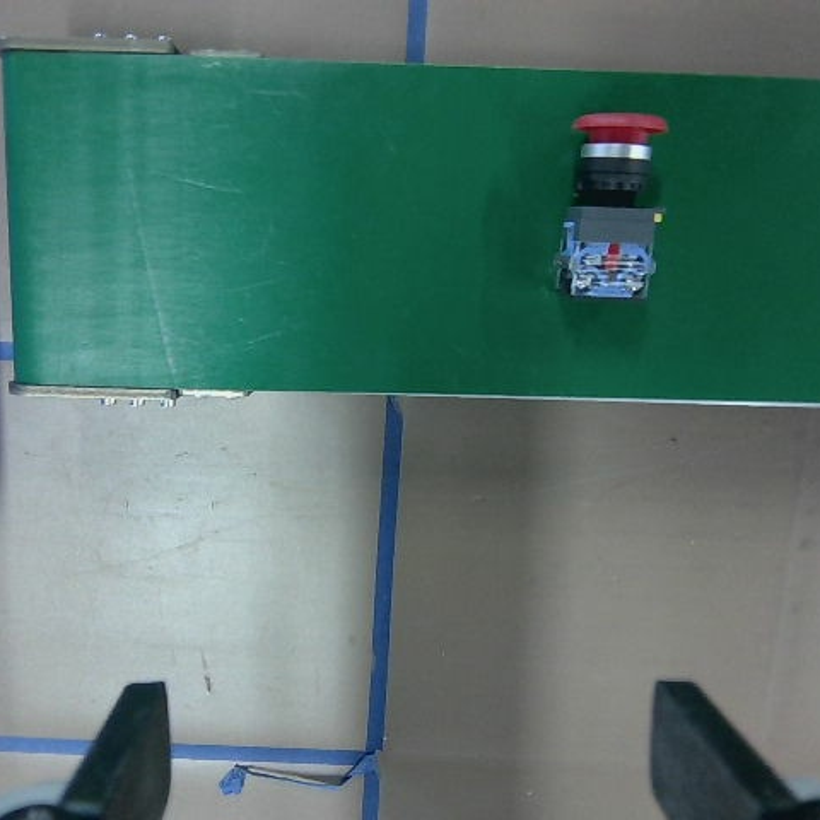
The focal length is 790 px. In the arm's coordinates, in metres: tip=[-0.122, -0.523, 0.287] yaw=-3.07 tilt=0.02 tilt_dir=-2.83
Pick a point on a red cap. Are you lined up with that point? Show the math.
Red cap: at (603, 127)
Going straight down, the gripper lands at: (374, 457)
Gap right in the image ≈ 0.101 m
Gap up in the image ≈ 0.158 m
Image right, in the arm's axes = (cos(yaw), sin(yaw)) = (cos(-3.07), sin(-3.07)) = (-0.997, -0.072)
Image up, in the arm's axes = (-sin(yaw), cos(yaw)) = (0.072, -0.997)
Move = gap right × image right + gap up × image up = 0.101 × (-0.997, -0.072) + 0.158 × (0.072, -0.997) = (-0.089, -0.165) m
Target = tip + move = (-0.122, -0.523) + (-0.089, -0.165) = (-0.211, -0.688) m
Distance to move = √((-0.089)² + (-0.165)²) = 0.187 m
Lined up (within 0.02 m)? 0.187 ≥ 0.02, so no
